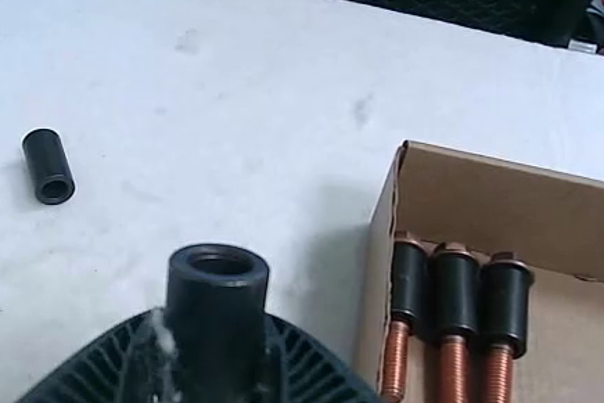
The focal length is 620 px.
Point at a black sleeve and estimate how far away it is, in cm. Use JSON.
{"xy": [216, 338], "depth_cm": 12.3}
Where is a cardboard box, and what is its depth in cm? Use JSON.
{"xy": [552, 213], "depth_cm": 25.5}
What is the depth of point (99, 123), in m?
0.319
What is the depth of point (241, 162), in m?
0.311
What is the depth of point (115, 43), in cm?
36.7
